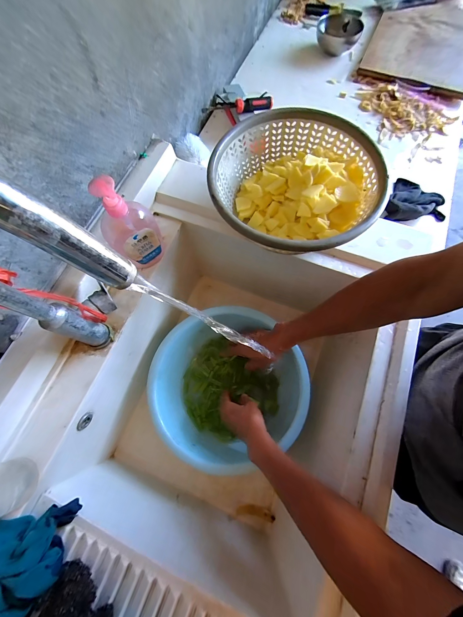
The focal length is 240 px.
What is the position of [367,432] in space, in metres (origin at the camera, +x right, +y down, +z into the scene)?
(0.218, 0.198, 0.387)

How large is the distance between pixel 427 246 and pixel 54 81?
2.176 ft

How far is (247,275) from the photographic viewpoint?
633 mm

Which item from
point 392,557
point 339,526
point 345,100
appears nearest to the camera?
point 392,557

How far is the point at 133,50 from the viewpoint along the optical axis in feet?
1.372

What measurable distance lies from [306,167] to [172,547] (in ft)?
2.240

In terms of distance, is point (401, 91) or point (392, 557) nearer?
point (392, 557)

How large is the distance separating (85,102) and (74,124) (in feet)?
0.127

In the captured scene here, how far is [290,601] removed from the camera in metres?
0.382

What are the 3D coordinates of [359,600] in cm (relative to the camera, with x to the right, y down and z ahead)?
(13.4, 30.7, 25.5)

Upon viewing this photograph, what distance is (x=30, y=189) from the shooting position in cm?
34.6

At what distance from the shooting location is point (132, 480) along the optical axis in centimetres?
52.6

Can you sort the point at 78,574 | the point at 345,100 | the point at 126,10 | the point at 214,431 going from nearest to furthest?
the point at 78,574, the point at 126,10, the point at 214,431, the point at 345,100

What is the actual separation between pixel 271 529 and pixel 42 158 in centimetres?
79.2

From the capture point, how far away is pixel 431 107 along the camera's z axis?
709 millimetres

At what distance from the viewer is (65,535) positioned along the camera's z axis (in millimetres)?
374

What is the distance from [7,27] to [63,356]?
0.434m

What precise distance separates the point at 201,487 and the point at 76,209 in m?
0.636

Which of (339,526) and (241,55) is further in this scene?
(241,55)

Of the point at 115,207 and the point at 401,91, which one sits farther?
the point at 401,91

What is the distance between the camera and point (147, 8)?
16.27 inches

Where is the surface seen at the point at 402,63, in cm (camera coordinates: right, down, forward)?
(54.9, -78.6, 78.0)

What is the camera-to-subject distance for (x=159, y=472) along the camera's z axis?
57.3 centimetres
